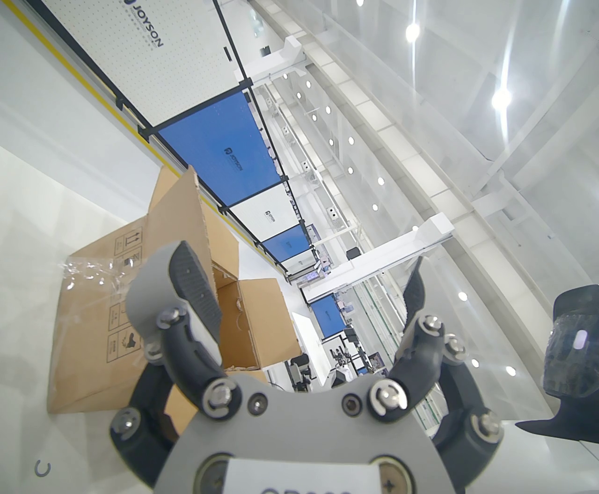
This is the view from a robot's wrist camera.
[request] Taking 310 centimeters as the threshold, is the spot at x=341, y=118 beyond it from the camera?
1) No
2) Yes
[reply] 2
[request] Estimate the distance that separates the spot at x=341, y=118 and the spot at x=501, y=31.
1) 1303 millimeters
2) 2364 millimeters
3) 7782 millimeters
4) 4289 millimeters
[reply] 4
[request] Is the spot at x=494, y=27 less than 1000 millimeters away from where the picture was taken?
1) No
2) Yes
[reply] 1
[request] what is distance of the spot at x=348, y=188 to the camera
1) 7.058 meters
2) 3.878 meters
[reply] 1
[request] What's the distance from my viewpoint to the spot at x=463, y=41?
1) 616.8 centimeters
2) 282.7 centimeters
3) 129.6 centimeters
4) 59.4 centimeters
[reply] 2
